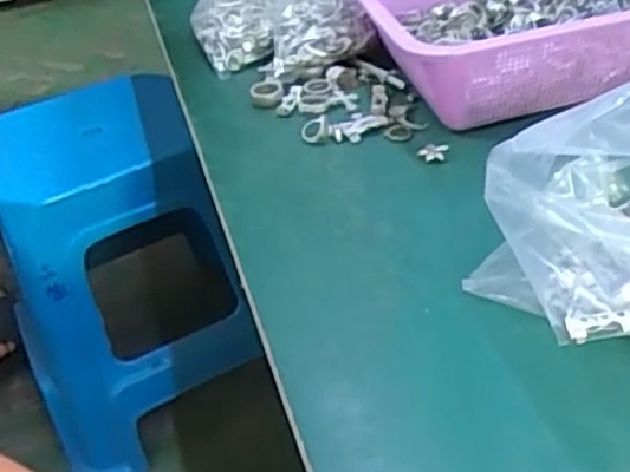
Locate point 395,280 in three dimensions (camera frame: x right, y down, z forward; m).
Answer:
(0.046, 0.025, 0.442)

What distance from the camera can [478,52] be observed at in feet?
1.59

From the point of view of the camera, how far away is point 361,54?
2.103ft

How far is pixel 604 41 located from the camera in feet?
1.71

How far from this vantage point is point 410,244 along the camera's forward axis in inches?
18.27

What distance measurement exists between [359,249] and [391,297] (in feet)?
0.16

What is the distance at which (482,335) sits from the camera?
1.312ft

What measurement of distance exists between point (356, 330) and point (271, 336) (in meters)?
0.04

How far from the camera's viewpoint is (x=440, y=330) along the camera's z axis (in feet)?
1.34

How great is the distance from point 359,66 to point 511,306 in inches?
11.71

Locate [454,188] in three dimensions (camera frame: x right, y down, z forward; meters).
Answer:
(0.091, -0.031, 0.499)

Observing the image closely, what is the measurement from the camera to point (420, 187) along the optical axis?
1.673 ft

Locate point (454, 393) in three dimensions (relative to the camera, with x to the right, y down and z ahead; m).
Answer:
(0.067, 0.075, 0.372)

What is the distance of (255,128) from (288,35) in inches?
3.56

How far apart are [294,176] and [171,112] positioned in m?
0.65

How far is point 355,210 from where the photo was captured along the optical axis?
50.4 centimetres

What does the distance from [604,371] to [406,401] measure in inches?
3.88

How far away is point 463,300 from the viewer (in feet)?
1.39
